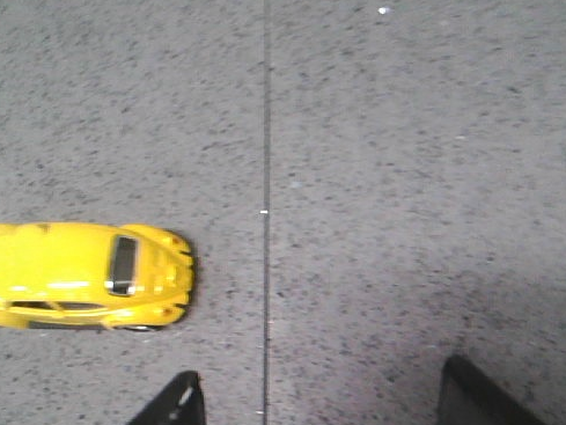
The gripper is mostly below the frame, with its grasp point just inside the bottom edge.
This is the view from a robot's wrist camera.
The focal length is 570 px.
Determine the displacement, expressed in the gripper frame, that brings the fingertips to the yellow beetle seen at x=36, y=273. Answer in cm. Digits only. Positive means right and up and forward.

(-11.9, -2.1, 11.9)

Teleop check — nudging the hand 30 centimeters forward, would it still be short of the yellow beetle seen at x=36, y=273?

No

